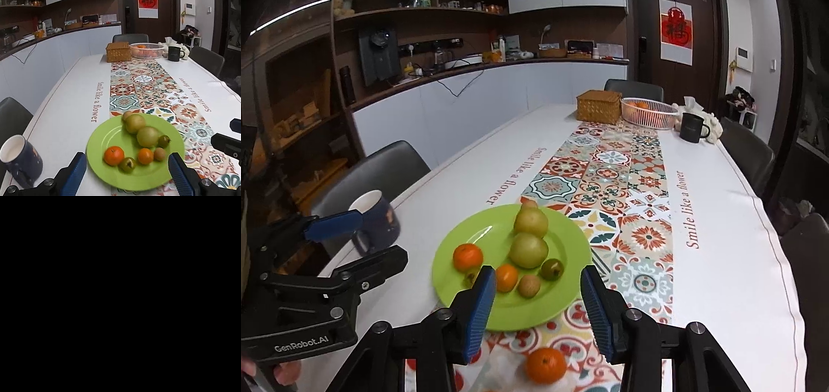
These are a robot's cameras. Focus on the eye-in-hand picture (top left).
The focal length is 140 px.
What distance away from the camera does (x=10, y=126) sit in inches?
14.78

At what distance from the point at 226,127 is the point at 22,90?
133.2 centimetres

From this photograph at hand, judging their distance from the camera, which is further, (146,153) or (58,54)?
(58,54)

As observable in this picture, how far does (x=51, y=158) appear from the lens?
29.6 cm

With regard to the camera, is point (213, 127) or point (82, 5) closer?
point (213, 127)

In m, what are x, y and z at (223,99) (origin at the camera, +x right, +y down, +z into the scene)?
(0.418, -0.007, 0.464)

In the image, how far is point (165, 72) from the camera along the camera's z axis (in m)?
0.707

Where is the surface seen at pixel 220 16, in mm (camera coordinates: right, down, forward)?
(1288, -1165, 1295)

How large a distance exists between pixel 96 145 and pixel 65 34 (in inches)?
75.10

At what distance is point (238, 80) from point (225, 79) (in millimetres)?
241

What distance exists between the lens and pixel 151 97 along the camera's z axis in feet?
1.639

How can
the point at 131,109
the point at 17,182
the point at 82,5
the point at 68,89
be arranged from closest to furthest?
the point at 17,182 < the point at 131,109 < the point at 68,89 < the point at 82,5

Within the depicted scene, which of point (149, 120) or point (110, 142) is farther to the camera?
point (149, 120)

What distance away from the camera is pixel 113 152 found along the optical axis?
259 millimetres

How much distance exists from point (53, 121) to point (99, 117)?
159 mm

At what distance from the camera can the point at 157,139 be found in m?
0.290

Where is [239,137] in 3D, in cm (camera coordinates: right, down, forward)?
(35.6, 10.1, 29.2)

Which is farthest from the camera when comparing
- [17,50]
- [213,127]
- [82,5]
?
[82,5]

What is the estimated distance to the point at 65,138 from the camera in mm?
354

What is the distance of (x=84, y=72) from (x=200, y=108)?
63.1cm

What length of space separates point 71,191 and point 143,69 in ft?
2.407

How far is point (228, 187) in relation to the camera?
181 millimetres

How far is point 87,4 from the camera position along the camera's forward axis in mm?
1761
